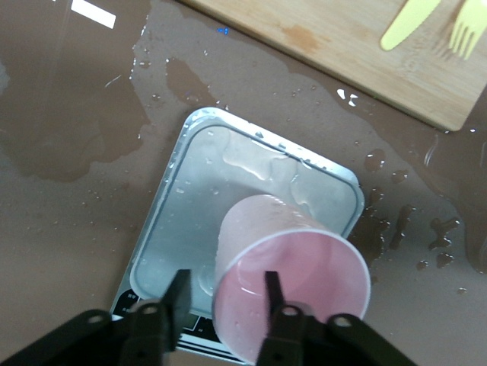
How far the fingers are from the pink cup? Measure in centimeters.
approx. 5.7 centimeters

